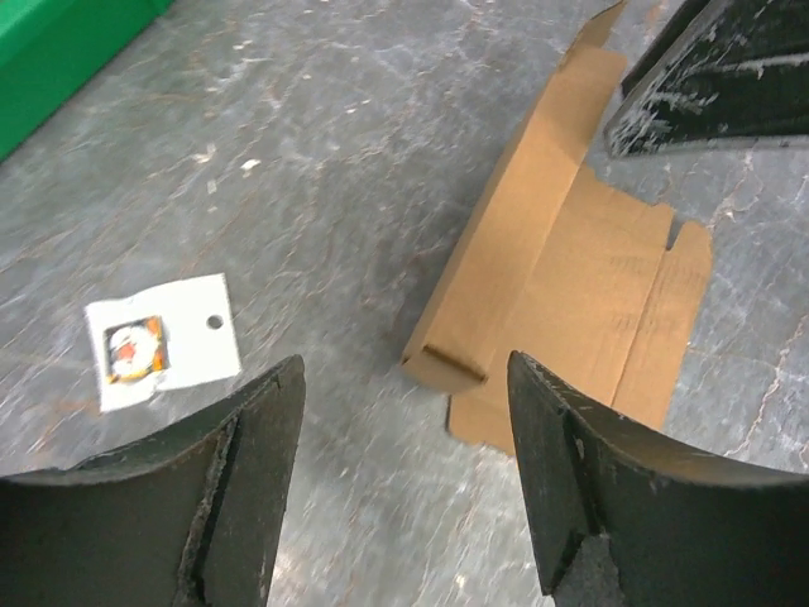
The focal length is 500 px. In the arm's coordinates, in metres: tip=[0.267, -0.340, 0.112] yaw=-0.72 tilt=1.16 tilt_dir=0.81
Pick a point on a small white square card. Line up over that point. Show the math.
Small white square card: pixel (162, 342)
Spot straight below the gripper: (388, 401)
Gap right in the picture ≈ -0.106 m
Gap up in the picture ≈ 0.025 m
Picture right, in the arm's axes = (cos(yaw), sin(yaw)) = (cos(-0.72), sin(-0.72)) = (0.752, -0.659)
Picture up, in the arm's axes = (-sin(yaw), cos(yaw)) = (0.659, 0.752)
Move = gap right × picture right + gap up × picture up = -0.106 × (0.752, -0.659) + 0.025 × (0.659, 0.752) = (-0.063, 0.089) m
New position = tip + move = (0.267, -0.340) + (-0.063, 0.089) = (0.204, -0.251) m
Length of the move = √((-0.063)² + 0.089²) = 0.109 m
Already lined up (within 0.02 m)? 0.109 ≥ 0.02, so no
